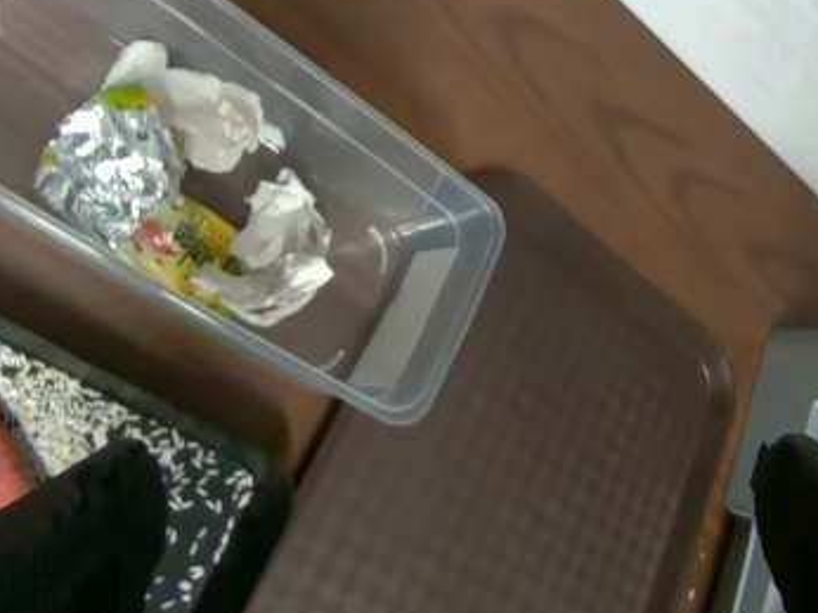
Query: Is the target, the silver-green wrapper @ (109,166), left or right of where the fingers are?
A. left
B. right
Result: A.
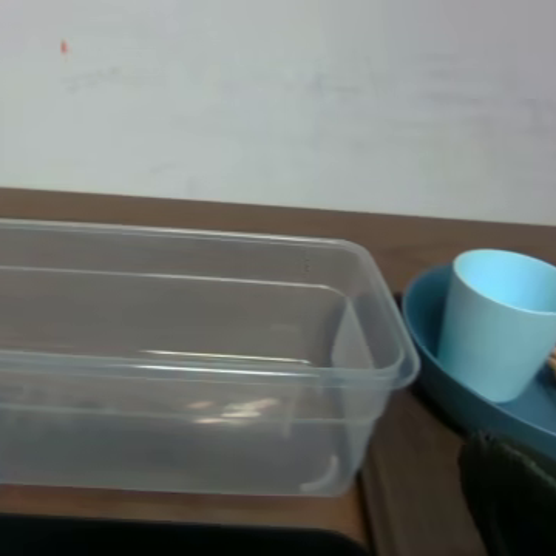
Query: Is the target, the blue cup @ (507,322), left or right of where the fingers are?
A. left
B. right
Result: B.
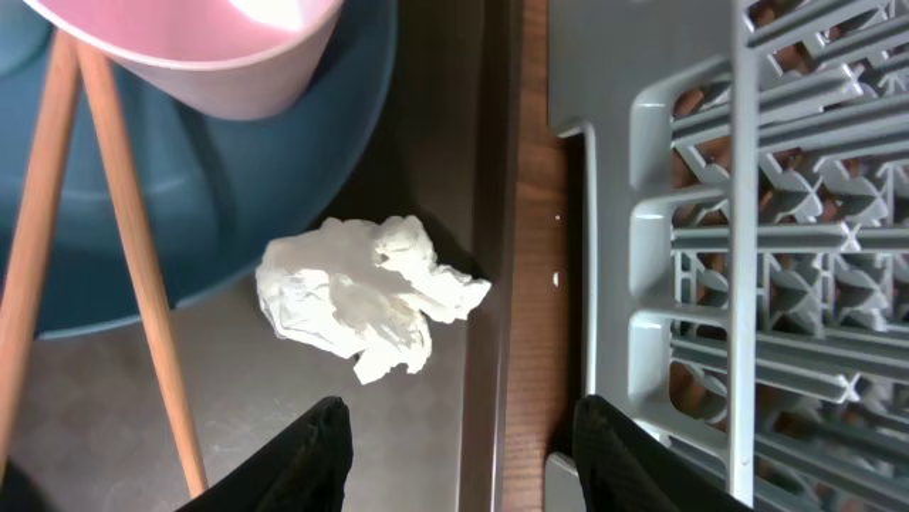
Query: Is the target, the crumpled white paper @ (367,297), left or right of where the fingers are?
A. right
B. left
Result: B.
